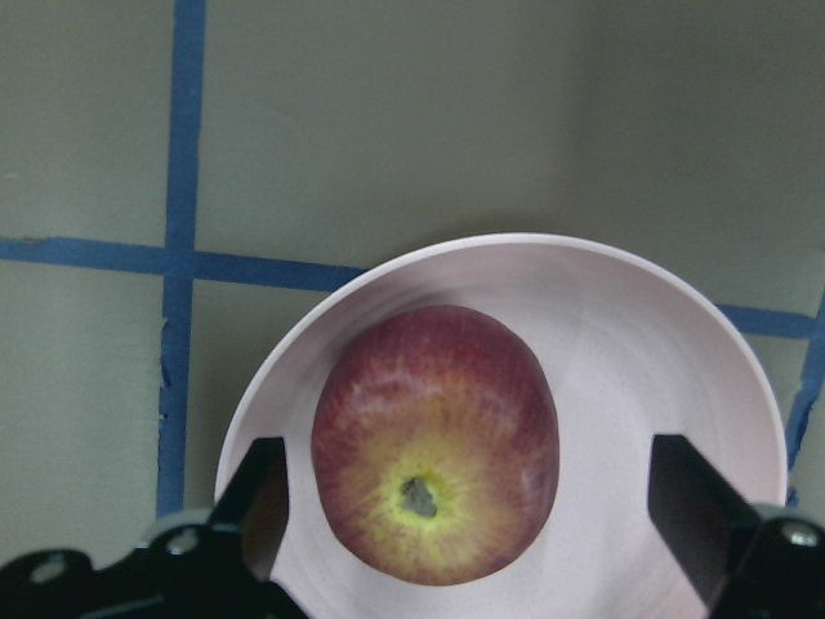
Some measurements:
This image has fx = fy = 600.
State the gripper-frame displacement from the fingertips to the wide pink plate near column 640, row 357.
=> Go 6 centimeters right, 1 centimeter up and 6 centimeters forward.
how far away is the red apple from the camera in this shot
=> Its depth is about 15 centimeters.
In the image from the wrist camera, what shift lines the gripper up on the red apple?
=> The move is 1 centimeter left and 1 centimeter up.
